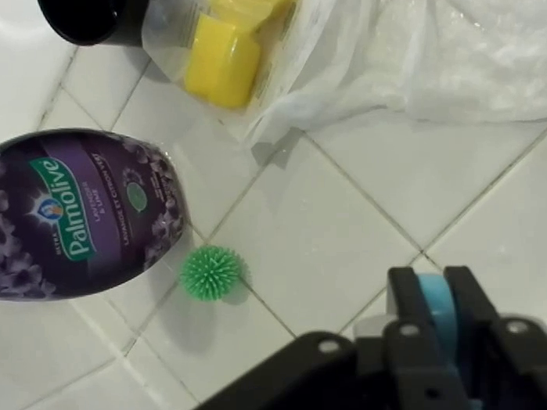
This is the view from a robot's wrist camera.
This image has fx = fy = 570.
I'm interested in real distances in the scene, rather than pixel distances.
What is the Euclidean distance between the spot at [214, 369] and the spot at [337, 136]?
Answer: approx. 20.8 cm
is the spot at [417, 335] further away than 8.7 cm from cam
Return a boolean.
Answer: true
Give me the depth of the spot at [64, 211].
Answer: approx. 33.4 cm
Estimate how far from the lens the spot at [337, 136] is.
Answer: approx. 35.2 cm
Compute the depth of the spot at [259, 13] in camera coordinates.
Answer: approx. 33.5 cm
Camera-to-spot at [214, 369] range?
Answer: approx. 44.0 cm
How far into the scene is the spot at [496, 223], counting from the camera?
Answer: approx. 31.2 cm
